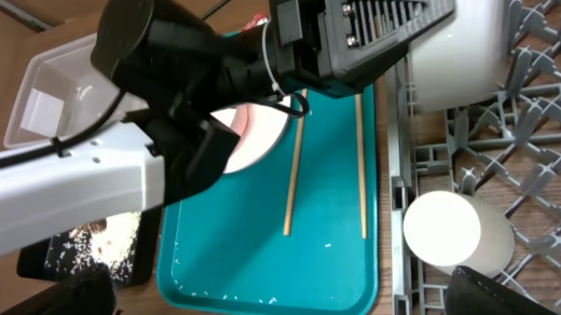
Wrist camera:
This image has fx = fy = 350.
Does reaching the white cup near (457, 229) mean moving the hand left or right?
Right for the white cup near (457, 229).
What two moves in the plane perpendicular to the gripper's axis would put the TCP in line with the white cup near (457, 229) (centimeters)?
Move the gripper 13.1 centimeters to the right and 8.5 centimeters down.
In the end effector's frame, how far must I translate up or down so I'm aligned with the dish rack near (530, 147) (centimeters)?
The TCP, moving up or down in the gripper's frame to center on the dish rack near (530, 147), needs to go 5.9 centimeters down.
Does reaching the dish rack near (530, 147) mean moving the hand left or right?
Right for the dish rack near (530, 147).
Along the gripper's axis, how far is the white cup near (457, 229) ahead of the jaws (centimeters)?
14.0 centimeters.
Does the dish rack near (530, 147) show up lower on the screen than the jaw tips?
No.
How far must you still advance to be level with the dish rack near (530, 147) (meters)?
That'd be 0.236 meters.
